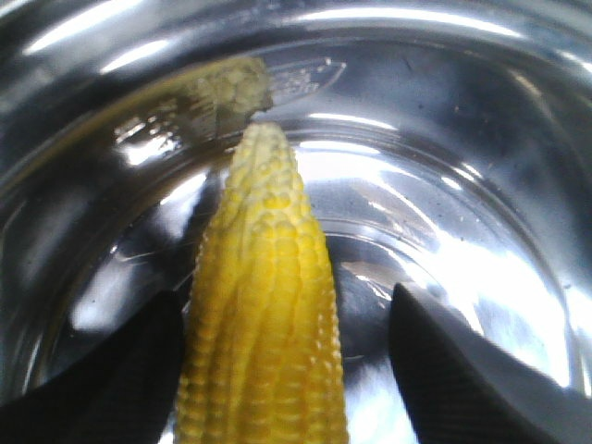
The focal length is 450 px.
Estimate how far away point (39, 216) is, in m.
0.114
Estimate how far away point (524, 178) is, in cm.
13.3
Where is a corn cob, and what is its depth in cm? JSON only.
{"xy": [262, 378], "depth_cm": 9.8}
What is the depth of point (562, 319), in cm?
14.1
